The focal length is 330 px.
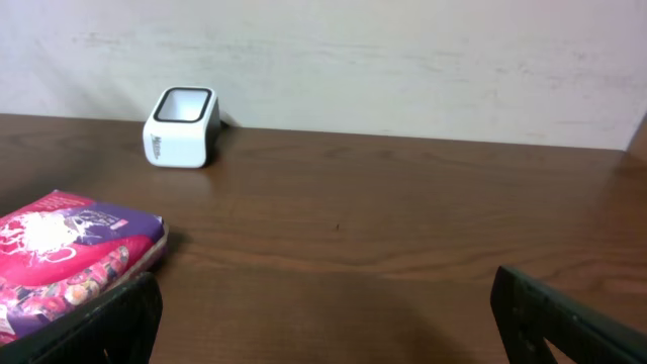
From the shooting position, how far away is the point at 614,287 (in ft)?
1.04

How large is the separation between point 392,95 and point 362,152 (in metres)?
0.12

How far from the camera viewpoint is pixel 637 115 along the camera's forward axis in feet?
1.88

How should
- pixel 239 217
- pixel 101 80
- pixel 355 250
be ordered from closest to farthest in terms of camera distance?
pixel 355 250
pixel 239 217
pixel 101 80

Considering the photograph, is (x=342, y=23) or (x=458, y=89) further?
(x=458, y=89)

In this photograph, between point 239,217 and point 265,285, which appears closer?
point 265,285

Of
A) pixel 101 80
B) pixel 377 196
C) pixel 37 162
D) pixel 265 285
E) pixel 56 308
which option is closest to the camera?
pixel 56 308

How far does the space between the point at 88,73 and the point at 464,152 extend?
2.202 ft

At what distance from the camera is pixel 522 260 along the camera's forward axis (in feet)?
1.13

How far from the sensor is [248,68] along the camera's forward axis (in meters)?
0.56

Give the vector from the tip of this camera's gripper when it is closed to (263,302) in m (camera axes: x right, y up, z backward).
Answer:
(-0.050, -0.072, -0.193)

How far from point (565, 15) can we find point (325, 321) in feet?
1.88

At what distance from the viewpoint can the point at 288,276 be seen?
315 mm

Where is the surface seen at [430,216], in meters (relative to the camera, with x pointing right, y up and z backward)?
(0.136, -0.045, -0.405)

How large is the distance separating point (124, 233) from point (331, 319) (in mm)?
188

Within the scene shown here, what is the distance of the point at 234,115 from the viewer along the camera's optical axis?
1.972 feet

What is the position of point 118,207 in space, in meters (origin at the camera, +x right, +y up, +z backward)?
(-0.185, -0.025, -0.299)

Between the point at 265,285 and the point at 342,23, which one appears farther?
the point at 342,23

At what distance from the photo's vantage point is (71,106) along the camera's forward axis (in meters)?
0.60

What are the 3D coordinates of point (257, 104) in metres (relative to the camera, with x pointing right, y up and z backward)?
(-0.114, 0.137, -0.589)

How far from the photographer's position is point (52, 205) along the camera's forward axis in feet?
0.95

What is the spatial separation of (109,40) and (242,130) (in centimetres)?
25.8

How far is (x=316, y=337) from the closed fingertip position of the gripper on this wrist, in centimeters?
19.0

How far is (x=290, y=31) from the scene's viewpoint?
0.52 m

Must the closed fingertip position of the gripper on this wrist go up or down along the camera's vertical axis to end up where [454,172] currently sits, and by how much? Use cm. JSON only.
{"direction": "up", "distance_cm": 4.8}

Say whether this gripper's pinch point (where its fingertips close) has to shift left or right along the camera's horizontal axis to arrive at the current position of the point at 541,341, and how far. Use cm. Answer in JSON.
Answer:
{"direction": "right", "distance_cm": 5.4}

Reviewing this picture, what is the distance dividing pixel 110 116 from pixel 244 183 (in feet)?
1.16
